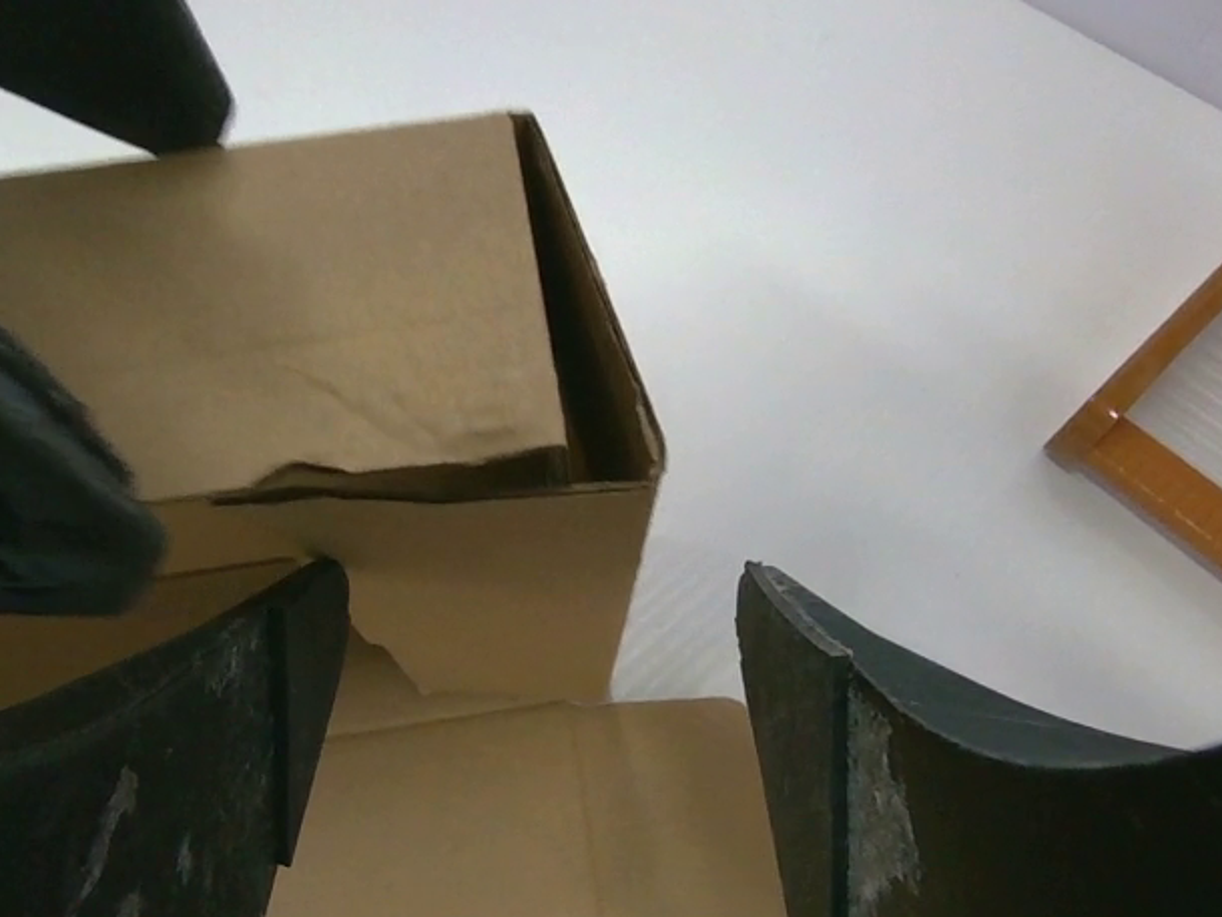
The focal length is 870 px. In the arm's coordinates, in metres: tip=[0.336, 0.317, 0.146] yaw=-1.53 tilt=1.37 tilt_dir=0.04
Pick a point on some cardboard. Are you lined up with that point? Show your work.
Cardboard: pixel (312, 310)
Where the gripper would land if lowered vertically: (540, 586)
Error right in the image: about -0.029 m
Error up in the image: about 0.018 m
Image right, in the arm's axes = (cos(yaw), sin(yaw)) = (cos(-1.53), sin(-1.53)) = (0.041, -0.999)
Image up, in the arm's axes = (-sin(yaw), cos(yaw)) = (0.999, 0.041)
Move = error right * image right + error up * image up = -0.029 * (0.041, -0.999) + 0.018 * (0.999, 0.041) = (0.017, 0.030) m
Target = tip + move = (0.336, 0.317) + (0.017, 0.030) = (0.353, 0.347) m
Distance to move = sqrt(0.017^2 + 0.030^2) = 0.034 m
Lined up (within 0.02 m)? 0.034 >= 0.02, so no
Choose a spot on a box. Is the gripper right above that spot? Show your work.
Box: pixel (536, 827)
Where the gripper would land if lowered vertically: (540, 586)
Error right in the image: about -0.004 m
Error up in the image: about -0.022 m
Image right, in the arm's axes = (cos(yaw), sin(yaw)) = (cos(-1.53), sin(-1.53)) = (0.041, -0.999)
Image up, in the arm's axes = (-sin(yaw), cos(yaw)) = (0.999, 0.041)
Move = error right * image right + error up * image up = -0.004 * (0.041, -0.999) + (-0.022) * (0.999, 0.041) = (-0.022, 0.003) m
Target = tip + move = (0.336, 0.317) + (-0.022, 0.003) = (0.314, 0.320) m
Distance to move = sqrt((-0.022)^2 + 0.003^2) = 0.022 m
Lined up (within 0.02 m)? 0.022 >= 0.02, so no
